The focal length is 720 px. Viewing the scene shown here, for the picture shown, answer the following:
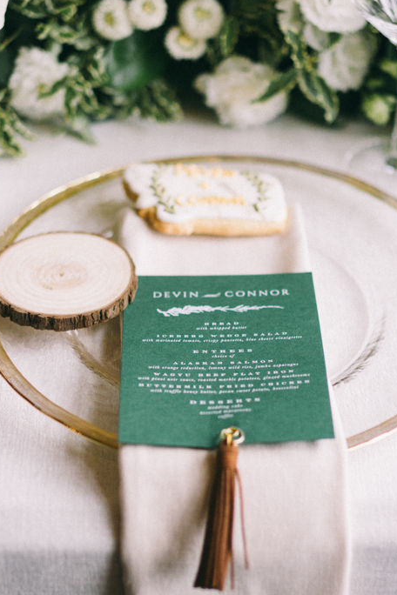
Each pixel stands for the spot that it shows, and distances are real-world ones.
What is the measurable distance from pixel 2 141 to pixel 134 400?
0.49 meters

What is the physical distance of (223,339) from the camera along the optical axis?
642mm

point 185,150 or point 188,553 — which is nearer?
point 188,553

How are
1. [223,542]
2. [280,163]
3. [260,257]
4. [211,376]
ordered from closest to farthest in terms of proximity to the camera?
1. [223,542]
2. [211,376]
3. [260,257]
4. [280,163]

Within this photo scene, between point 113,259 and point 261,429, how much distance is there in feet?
0.75

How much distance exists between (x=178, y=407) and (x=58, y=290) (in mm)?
164

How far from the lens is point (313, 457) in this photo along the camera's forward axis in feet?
1.76

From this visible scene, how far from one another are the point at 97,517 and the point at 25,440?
96 millimetres

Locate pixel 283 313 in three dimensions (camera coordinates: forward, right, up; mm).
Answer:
(666, 79, -15)

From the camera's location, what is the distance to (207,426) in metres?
0.56

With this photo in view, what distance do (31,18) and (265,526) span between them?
706 mm

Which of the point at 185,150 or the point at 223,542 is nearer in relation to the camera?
the point at 223,542

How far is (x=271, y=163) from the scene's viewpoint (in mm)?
886

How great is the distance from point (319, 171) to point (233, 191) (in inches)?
5.5

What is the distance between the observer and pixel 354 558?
54cm

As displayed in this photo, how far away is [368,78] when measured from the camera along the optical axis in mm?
968

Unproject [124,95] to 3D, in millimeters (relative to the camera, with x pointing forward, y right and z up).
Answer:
(981, -99, 274)

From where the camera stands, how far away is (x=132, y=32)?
94cm

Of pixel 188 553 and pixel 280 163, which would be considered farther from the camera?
pixel 280 163

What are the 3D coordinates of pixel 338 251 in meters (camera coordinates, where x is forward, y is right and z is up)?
(0.76, 0.15, 0.05)

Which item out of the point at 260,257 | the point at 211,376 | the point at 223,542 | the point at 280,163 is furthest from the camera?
the point at 280,163

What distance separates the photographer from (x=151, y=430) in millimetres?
556

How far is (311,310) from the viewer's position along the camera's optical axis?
669 mm
